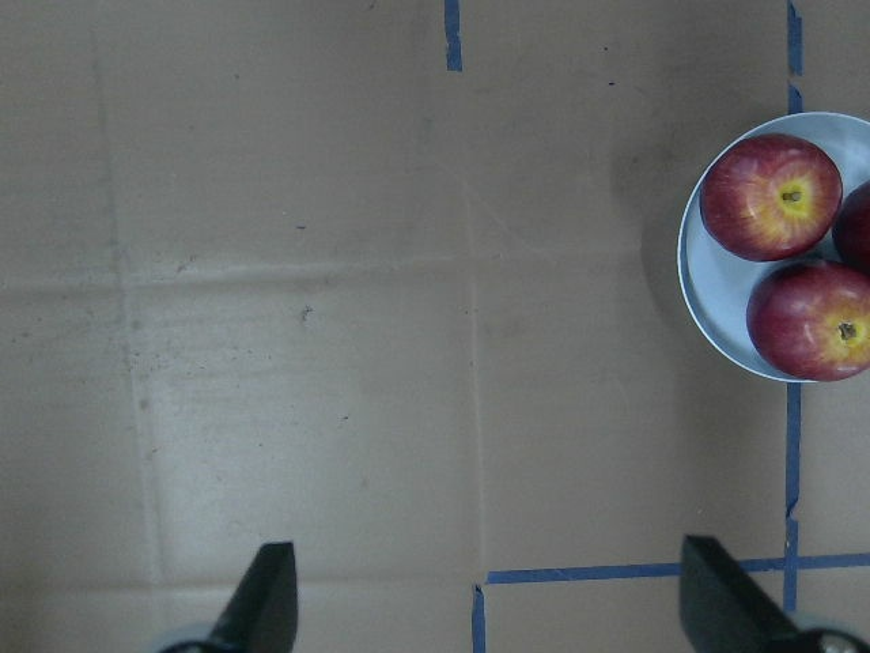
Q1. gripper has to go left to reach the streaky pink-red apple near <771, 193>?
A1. no

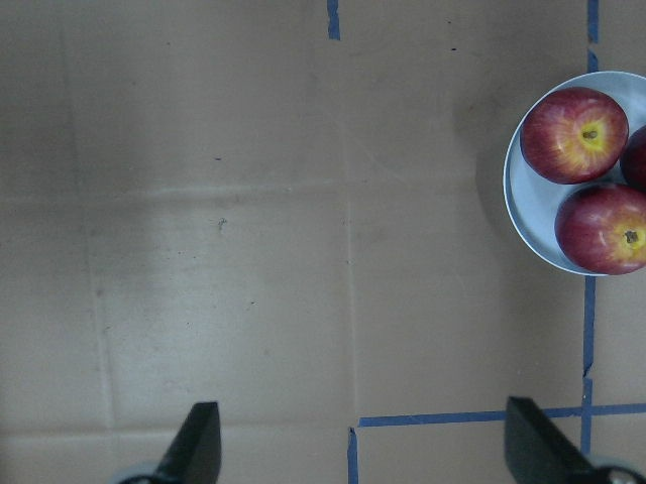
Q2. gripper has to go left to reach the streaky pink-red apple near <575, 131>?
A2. no

